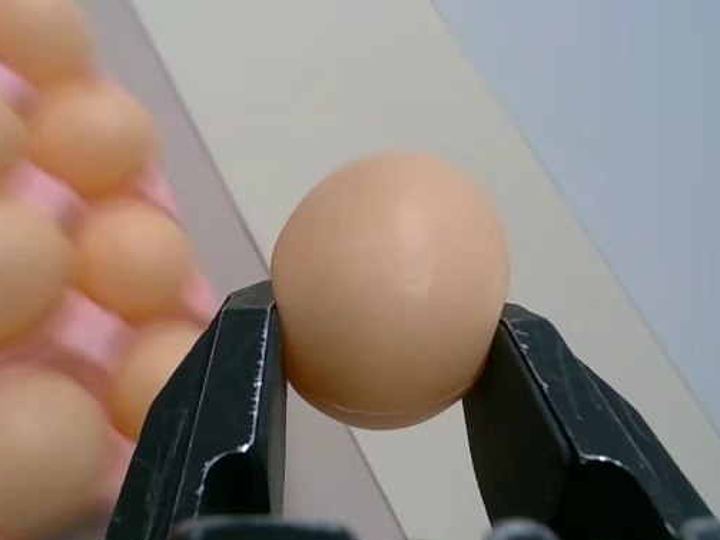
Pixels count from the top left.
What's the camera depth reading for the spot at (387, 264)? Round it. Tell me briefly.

Somewhere near 8 cm.

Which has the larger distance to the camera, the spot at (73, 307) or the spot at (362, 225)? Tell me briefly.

Looks like the spot at (73, 307).

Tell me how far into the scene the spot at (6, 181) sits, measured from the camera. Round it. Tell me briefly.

Roughly 16 cm.

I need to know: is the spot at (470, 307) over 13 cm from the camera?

no

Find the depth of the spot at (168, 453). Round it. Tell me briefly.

Somewhere near 6 cm.

